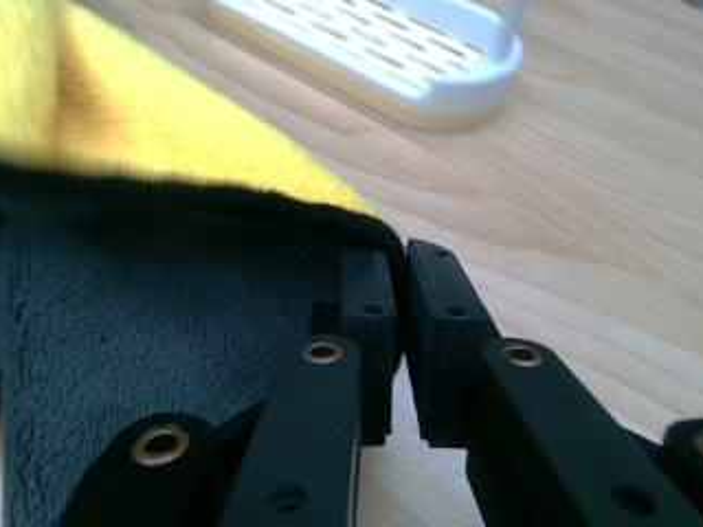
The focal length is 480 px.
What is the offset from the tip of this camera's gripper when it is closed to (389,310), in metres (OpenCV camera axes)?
(-0.003, 0.002, -0.032)

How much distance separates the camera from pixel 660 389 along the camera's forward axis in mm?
142

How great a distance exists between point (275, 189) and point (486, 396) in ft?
0.268

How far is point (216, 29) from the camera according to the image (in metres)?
0.236

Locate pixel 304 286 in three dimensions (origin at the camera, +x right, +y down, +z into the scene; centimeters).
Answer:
(-1.4, 0.7, 13.9)

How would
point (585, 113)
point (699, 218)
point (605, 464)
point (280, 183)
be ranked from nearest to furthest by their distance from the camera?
1. point (605, 464)
2. point (280, 183)
3. point (699, 218)
4. point (585, 113)

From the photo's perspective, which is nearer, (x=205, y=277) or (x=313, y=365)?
(x=313, y=365)

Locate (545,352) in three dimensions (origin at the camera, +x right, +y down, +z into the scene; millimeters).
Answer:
(29, 13, 70)

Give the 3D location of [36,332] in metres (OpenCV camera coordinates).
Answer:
(-0.076, 0.017, 0.114)

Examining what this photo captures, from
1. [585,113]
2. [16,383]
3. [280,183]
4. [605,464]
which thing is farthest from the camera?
[585,113]

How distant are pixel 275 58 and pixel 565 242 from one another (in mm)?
154

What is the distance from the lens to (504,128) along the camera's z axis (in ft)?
0.678

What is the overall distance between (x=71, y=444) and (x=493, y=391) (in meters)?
0.086

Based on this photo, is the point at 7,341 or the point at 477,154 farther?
the point at 477,154

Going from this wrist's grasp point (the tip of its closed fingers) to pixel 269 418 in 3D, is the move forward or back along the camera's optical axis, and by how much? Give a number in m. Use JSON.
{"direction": "back", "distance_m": 0.054}

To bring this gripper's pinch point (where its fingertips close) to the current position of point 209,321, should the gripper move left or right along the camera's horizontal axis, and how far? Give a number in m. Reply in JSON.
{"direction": "left", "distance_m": 0.047}

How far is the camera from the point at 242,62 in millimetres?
222

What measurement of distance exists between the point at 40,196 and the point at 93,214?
1.4cm

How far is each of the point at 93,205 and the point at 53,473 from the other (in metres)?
0.080

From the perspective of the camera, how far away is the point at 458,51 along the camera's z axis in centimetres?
21.7

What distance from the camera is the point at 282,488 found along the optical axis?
0.162 ft

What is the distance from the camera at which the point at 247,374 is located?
116mm

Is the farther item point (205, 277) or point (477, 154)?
point (477, 154)

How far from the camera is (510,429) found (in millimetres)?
60

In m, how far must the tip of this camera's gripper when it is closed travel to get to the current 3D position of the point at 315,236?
0.044

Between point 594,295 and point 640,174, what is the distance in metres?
0.071

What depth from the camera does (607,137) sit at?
20.8 cm
